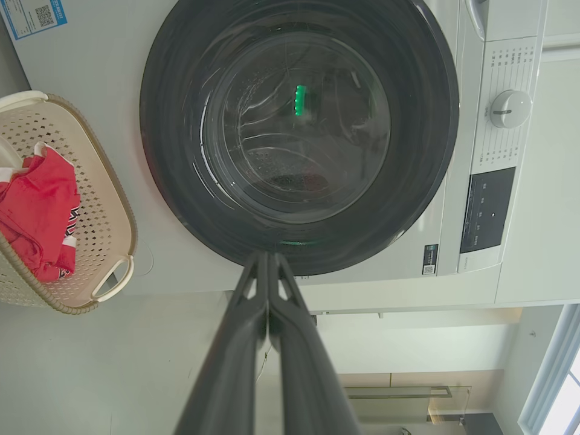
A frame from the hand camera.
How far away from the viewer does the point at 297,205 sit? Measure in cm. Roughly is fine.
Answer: Looks like 49 centimeters.
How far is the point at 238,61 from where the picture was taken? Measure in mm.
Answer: Roughly 389 millimeters from the viewpoint.
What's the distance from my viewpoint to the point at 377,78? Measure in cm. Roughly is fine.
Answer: Depth: 40 centimeters.
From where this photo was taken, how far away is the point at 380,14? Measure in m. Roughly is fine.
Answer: I'd say 0.34 meters.
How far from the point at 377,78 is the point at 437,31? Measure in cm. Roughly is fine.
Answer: Approximately 8 centimeters.
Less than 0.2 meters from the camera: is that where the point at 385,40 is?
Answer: no
